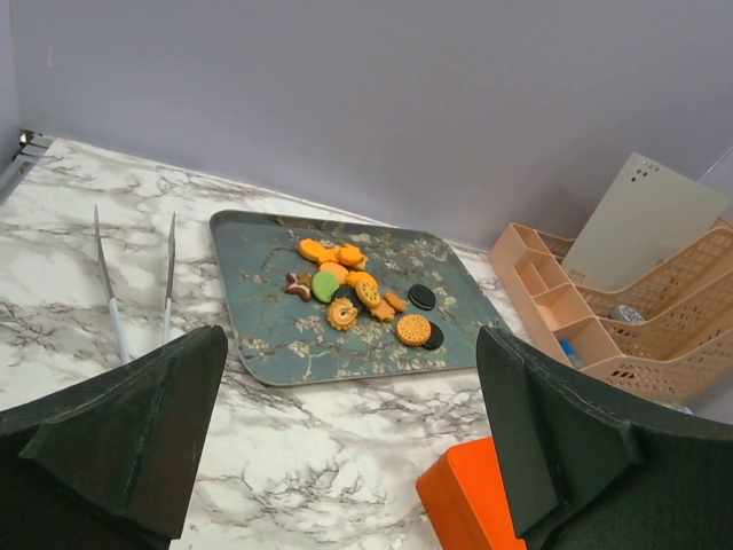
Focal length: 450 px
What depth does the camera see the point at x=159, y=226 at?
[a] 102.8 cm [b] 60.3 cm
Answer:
b
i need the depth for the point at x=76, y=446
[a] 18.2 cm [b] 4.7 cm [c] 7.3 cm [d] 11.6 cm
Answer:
c
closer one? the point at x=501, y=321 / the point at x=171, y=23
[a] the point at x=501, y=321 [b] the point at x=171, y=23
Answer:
b
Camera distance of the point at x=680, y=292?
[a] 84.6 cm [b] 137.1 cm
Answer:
a
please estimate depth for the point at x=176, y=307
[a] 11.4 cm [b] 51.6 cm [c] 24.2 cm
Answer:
b
